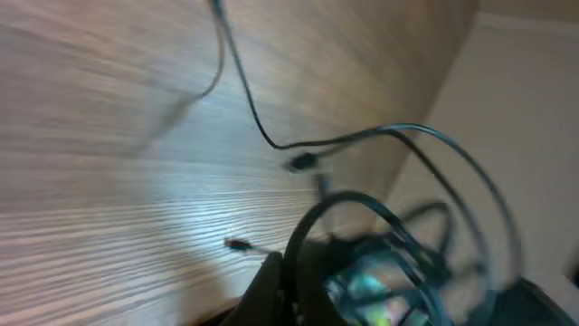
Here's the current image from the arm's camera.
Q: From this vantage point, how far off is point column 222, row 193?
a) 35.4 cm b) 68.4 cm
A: a)
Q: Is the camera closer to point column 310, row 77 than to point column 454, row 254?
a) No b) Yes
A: b)
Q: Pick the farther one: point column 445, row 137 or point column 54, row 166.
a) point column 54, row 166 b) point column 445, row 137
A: b)
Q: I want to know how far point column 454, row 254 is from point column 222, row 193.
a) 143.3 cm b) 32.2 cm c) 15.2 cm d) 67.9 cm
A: d)
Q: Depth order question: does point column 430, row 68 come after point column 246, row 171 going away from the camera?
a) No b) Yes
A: b)
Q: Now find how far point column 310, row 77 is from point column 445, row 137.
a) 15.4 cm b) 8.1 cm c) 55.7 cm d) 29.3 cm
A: c)
